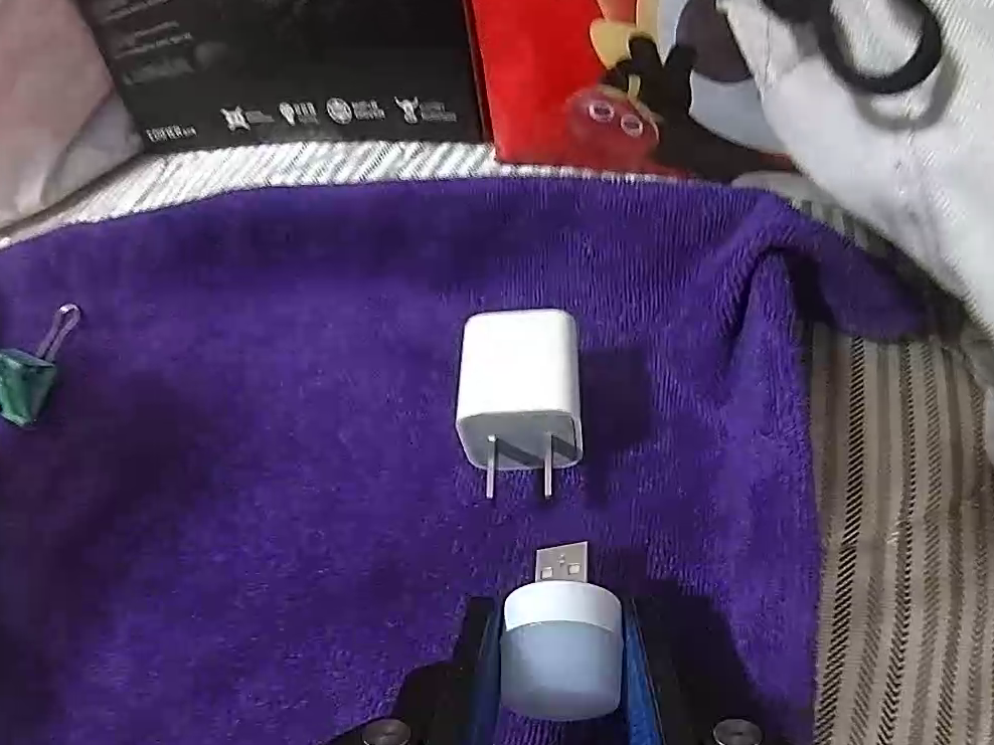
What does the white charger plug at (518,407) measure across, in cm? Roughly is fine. Approximately 3 centimetres.
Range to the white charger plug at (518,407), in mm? Approximately 129 millimetres.
